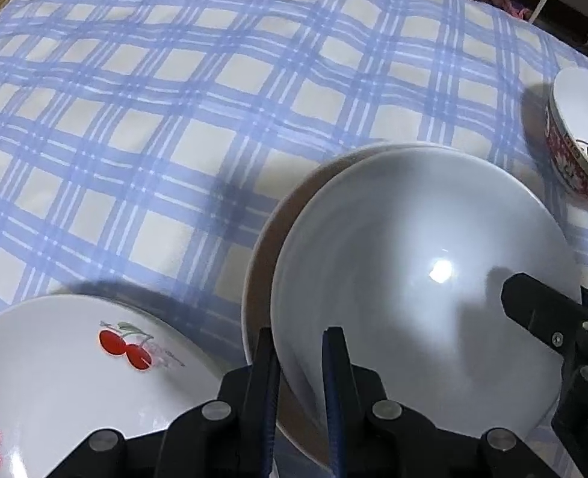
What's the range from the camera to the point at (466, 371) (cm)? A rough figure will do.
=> Roughly 14 centimeters.
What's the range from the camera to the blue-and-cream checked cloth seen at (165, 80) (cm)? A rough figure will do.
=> Roughly 22 centimeters.
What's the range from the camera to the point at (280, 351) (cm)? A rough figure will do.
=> Roughly 11 centimeters.
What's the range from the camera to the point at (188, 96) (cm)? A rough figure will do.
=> Roughly 21 centimeters.
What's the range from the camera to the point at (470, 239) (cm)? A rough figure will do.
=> Roughly 15 centimeters.
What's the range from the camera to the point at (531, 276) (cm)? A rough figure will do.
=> Roughly 13 centimeters.
